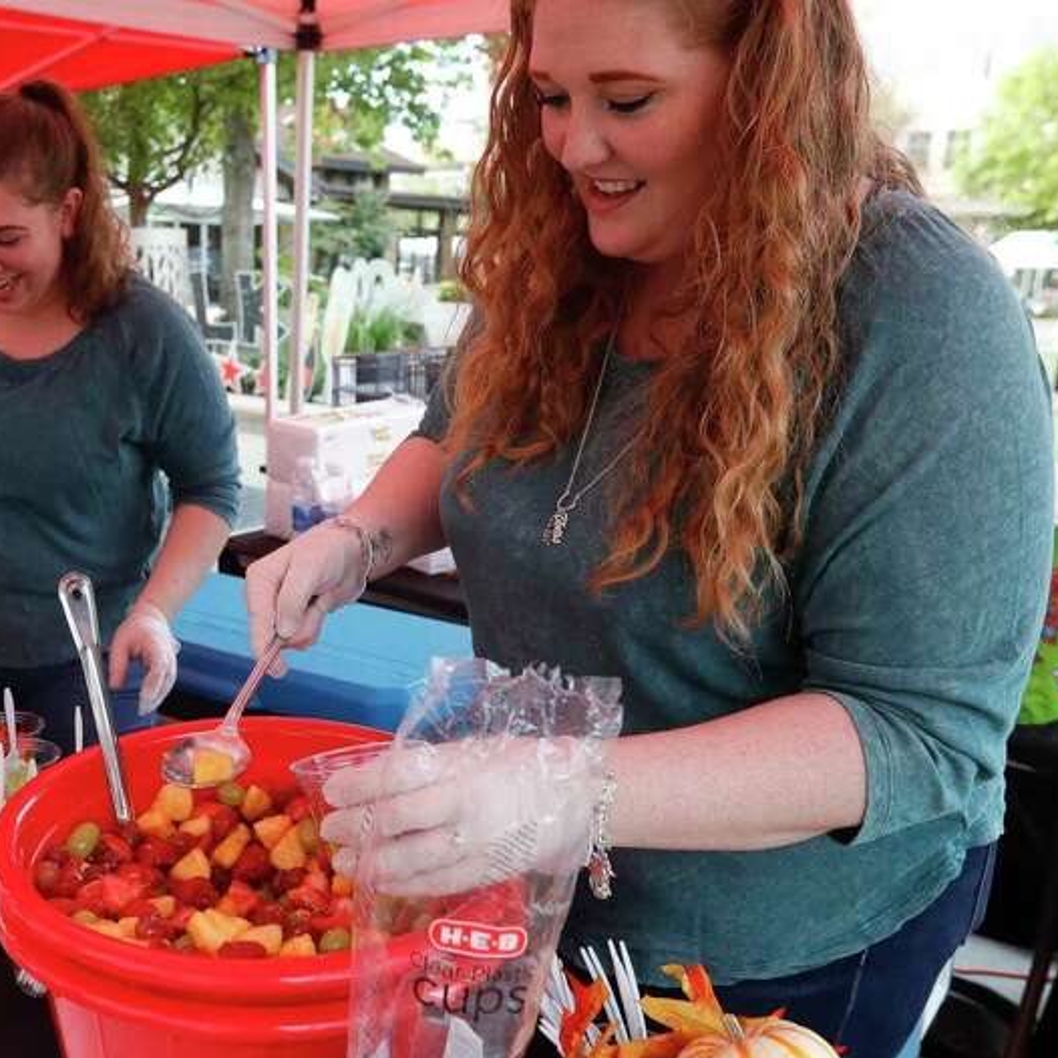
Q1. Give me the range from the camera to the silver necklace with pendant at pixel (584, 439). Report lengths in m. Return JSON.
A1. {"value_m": 1.27}

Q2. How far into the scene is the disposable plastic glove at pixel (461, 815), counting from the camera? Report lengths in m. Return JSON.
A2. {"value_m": 0.89}

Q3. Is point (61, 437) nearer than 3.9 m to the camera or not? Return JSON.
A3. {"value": true}

